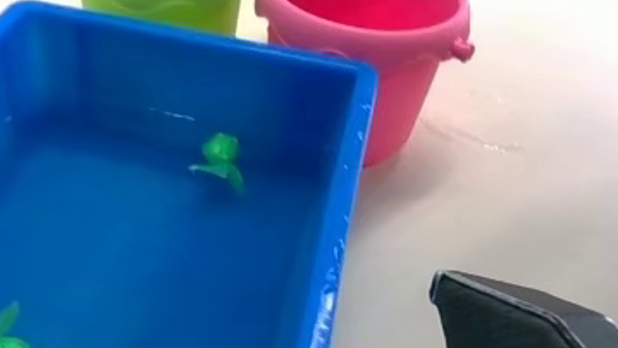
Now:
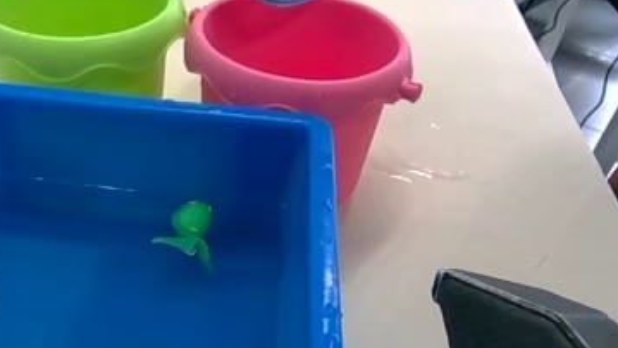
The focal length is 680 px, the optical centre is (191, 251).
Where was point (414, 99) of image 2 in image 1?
[465, 58]
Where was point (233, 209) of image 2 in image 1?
[279, 145]
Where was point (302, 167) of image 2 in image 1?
[345, 110]
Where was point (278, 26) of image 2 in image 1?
out of view
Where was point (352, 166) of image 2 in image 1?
[402, 119]
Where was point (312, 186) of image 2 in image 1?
[348, 123]
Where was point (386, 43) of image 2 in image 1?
[445, 3]
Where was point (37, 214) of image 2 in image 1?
[103, 133]
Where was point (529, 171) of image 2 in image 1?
[587, 152]
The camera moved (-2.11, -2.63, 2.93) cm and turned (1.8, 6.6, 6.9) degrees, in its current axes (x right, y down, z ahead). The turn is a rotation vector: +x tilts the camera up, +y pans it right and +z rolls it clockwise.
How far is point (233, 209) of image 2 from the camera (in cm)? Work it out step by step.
In image 1: (279, 145)
Lens distortion: small
With the camera's turn undone = (279, 145) rotated by (-1.8, -6.6, -6.9) degrees = (188, 162)
Parallax in y = 162 - 209 = -47 px
Pixels from centre = 162 - 251 = -89 px
Depth = (focal length * move down - pixels from centre * move ahead) / parallax = (680 * (-2.63) - (-89) * 2.93) / (-47) = (-1788.4 - (-260.77)) / (-47) = -1527.63 / (-47) = 32.5 cm
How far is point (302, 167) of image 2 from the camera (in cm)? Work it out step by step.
In image 1: (345, 110)
Lens distortion: small
With the camera's turn undone = (345, 110) rotated by (-1.8, -6.6, -6.9) degrees = (248, 122)
Parallax in x = 248 - 302 = -54 px
Pixels from centre = 248 - 191 = 57 px
Depth = (focal length * move right - pixels from centre * move ahead) / parallax = (680 * (-2.11) - 57 * 2.93) / (-54) = (-1434.8 - 167.01) / (-54) = -1601.81 / (-54) = 29.7 cm
